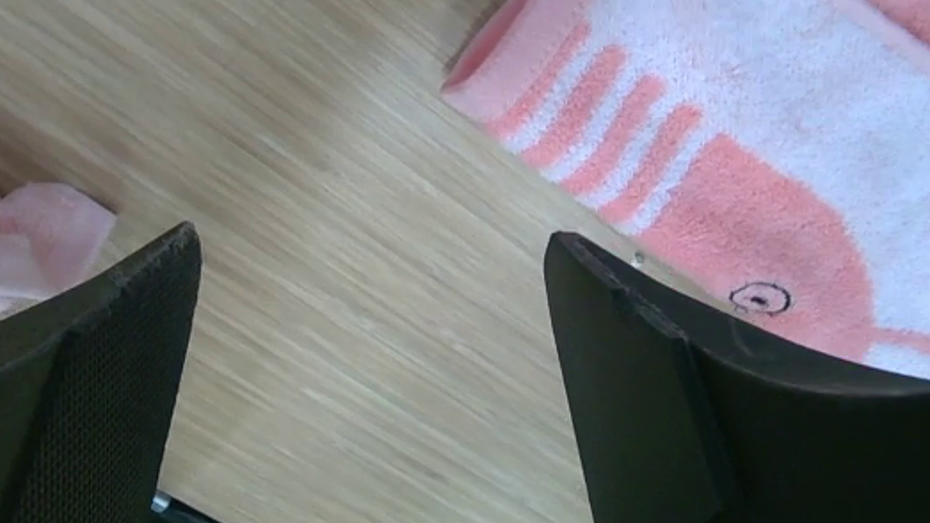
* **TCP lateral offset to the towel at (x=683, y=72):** right 9.8 cm
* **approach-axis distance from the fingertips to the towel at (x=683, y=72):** 8.4 cm
